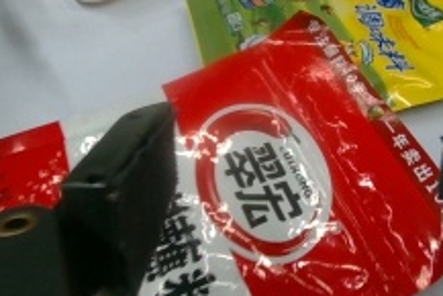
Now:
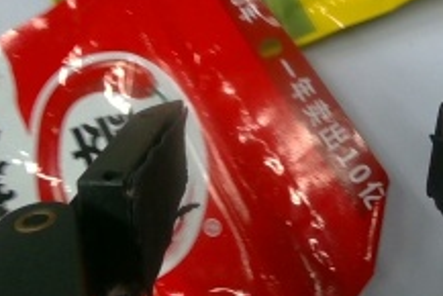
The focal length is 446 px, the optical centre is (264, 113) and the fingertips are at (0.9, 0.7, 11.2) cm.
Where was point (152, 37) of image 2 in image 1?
[286, 97]
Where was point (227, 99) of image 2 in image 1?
[344, 143]
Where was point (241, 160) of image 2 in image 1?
[354, 184]
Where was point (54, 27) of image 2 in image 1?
[209, 81]
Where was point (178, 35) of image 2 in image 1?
[307, 97]
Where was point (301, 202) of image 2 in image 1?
[394, 212]
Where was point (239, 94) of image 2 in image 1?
[353, 141]
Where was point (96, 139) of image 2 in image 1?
[244, 163]
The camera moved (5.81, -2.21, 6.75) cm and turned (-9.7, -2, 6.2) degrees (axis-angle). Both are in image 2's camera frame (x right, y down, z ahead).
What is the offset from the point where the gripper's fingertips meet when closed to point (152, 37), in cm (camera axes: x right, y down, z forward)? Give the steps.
Match in image 1: (286, 97)
Lens distortion: small
With the camera's turn undone = (286, 97) rotated by (9.7, 2, -6.2) degrees = (296, 17)
Disparity in x = 296 - 152 = 144 px
Pixels from centre = 296 - 264 = 32 px
Depth = (focal length * move right - pixels from centre * move ahead) / disparity = (446 * 5.81 - 32 * 6.75) / 144 = (2591.26 - 216) / 144 = 2375.26 / 144 = 16.5 cm
Right of the camera = (x - centre x) * depth / focal length = (152 - 264) * 16.5 / 446 = -4.1 cm
Down from the camera = (y - centre y) * depth / focal length = (37 - 113) * 16.5 / 446 = -2.8 cm
From the fingertips = (right, down, depth) - fingertips = (-4.1, -2.8, 16.5) - (0.9, 0.7, 11.2) = (-5.0, -3.5, 5.3) cm
Would closing now pinch that exact spot? no
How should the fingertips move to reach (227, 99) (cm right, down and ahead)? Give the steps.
Match in image 1: (344, 143)
Lens distortion: small
With the camera's turn undone = (344, 143) rotated by (9.7, 2, -6.2) degrees = (359, 58)
Disparity in x = 359 - 227 = 132 px
Pixels from centre = 359 - 264 = 95 px
Depth = (focal length * move right - pixels from centre * move ahead) / disparity = (446 * 5.81 - 95 * 6.75) / 132 = (2591.26 - 641.25) / 132 = 1950.01 / 132 = 14.8 cm
Right of the camera = (x - centre x) * depth / focal length = (227 - 264) * 14.8 / 446 = -1.2 cm
Down from the camera = (y - centre y) * depth / focal length = (99 - 113) * 14.8 / 446 = -0.5 cm
From the fingertips = (right, down, depth) - fingertips = (-1.2, -0.5, 14.8) - (0.9, 0.7, 11.2) = (-2.1, -1.2, 3.6) cm
Would closing now pinch that exact spot? no
